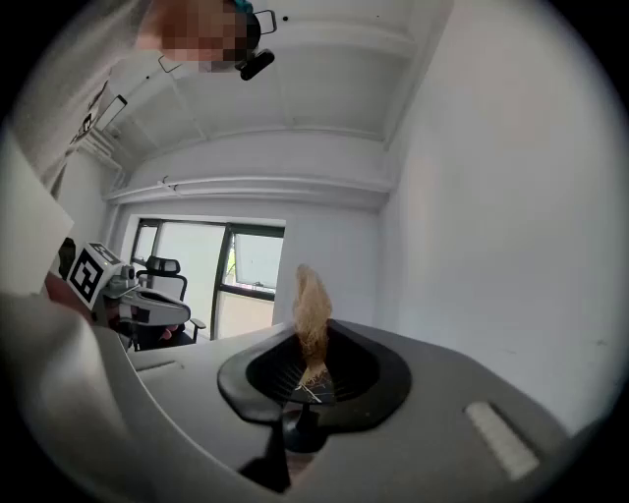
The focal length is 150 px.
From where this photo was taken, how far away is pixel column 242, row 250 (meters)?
1.89

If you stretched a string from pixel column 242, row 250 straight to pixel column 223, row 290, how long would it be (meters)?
0.60

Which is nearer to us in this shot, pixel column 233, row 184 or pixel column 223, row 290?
pixel column 233, row 184

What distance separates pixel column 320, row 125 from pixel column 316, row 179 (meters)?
1.19

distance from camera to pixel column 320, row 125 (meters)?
1.66

